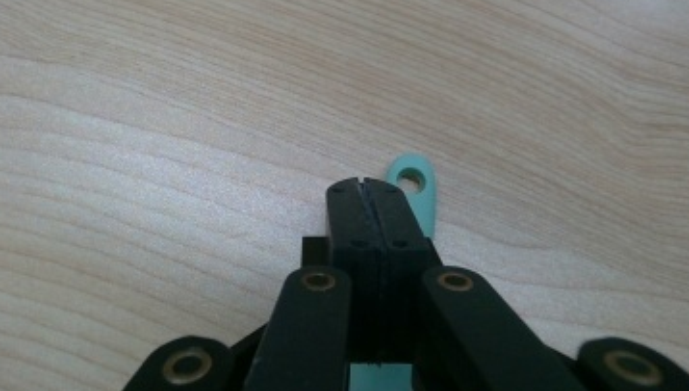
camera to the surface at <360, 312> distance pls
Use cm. Somewhere near 7.9 centimeters.
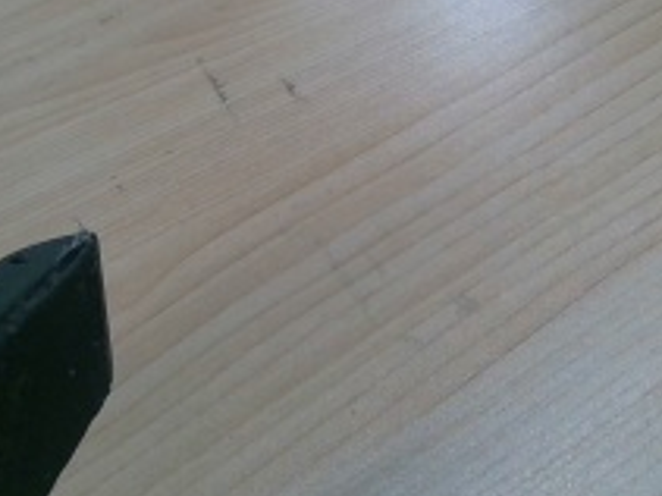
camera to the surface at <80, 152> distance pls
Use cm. Somewhere near 23.2 centimeters.
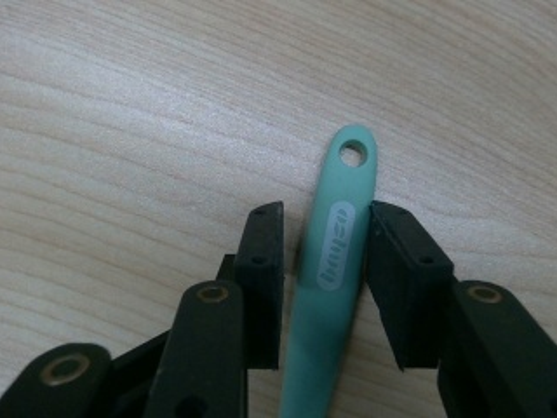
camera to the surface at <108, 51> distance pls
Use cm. Somewhere near 11.7 centimeters.
